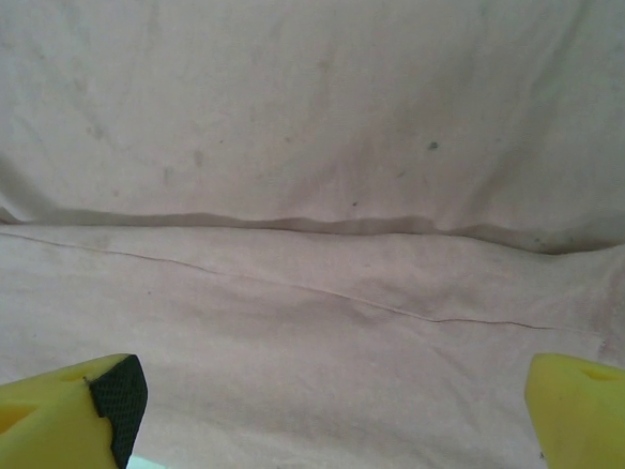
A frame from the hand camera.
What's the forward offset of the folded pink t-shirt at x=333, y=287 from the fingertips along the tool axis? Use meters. 0.09 m
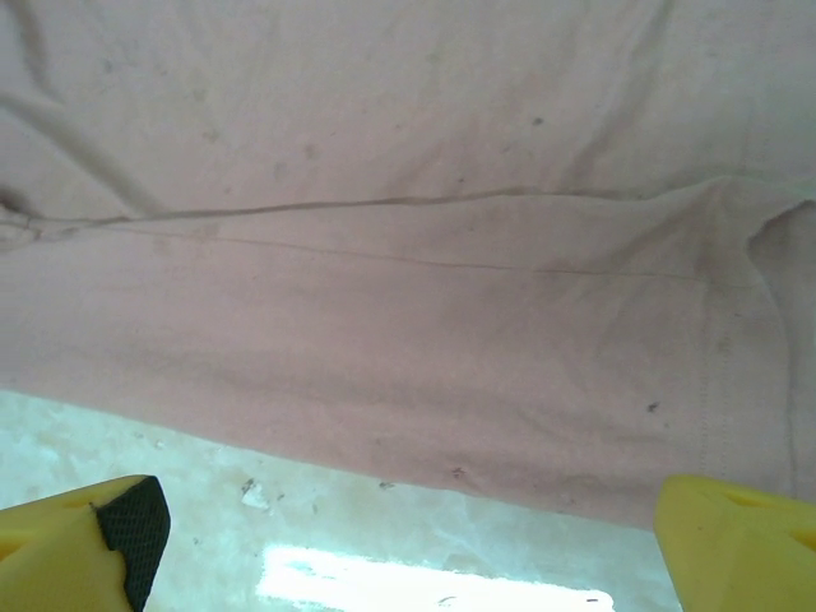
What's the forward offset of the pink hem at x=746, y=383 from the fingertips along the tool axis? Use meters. 0.08 m
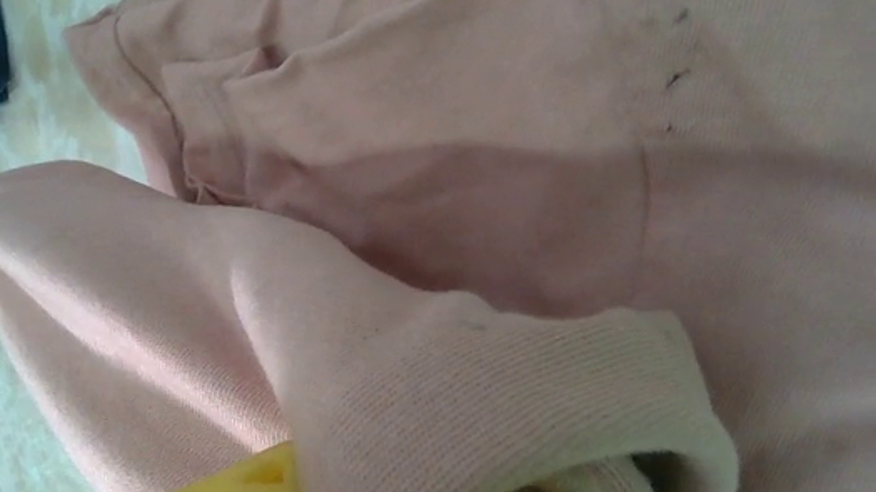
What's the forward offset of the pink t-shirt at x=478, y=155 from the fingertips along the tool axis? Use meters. 0.08 m
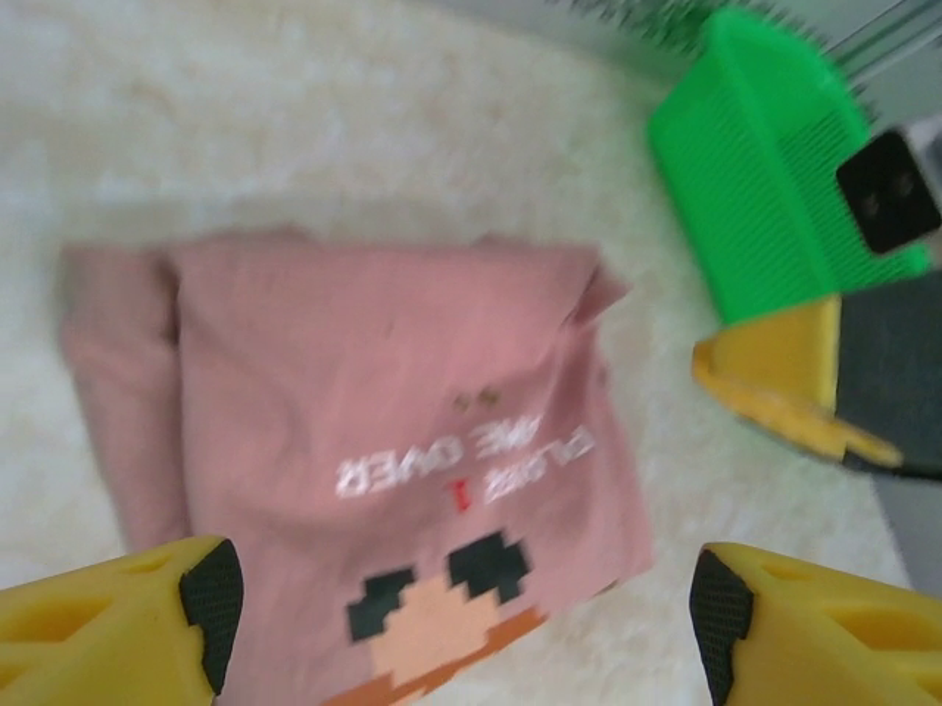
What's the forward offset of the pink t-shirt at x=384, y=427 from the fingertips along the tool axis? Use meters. 0.13 m
